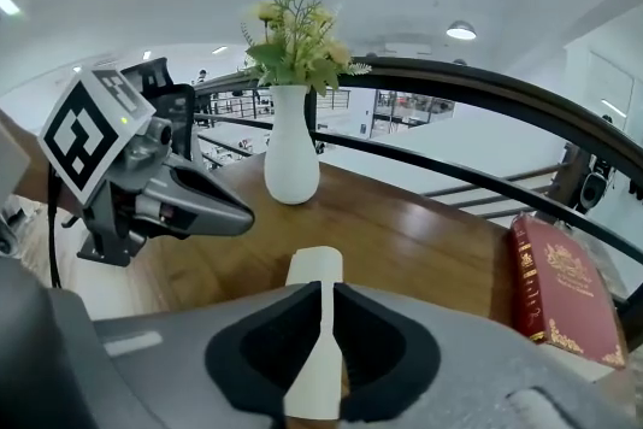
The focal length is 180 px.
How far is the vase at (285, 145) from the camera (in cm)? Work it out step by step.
Real size ≈ 7.7 cm
Edge pixels: (267, 145), (313, 145)
Size in pixels = 313 - 267 = 46 px
Depth = focal length · real size / size in pixels = 180 · 7.7 / 46 = 30.1 cm
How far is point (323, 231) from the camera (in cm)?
27.8
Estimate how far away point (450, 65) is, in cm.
28.7
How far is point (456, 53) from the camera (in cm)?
320.6
